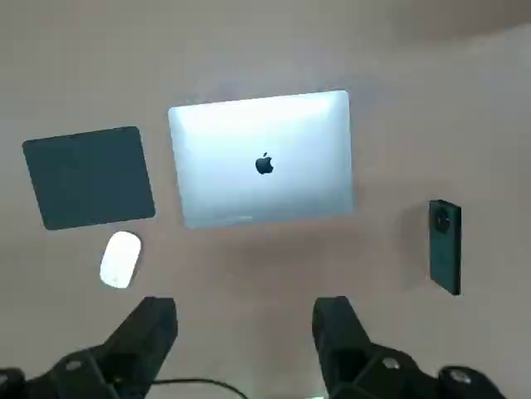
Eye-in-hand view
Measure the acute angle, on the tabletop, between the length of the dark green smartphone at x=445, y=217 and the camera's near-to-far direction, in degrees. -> 7
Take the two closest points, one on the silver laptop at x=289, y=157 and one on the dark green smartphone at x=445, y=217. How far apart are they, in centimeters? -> 13.6
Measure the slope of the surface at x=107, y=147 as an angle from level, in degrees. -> 0
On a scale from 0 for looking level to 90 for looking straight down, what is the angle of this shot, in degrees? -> 79
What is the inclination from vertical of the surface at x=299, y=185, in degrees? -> 89
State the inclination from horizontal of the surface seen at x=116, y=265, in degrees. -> 1
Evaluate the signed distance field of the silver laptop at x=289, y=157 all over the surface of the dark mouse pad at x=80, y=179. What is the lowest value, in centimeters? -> 5.1
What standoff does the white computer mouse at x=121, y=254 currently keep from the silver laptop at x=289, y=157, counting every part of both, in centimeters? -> 8.9
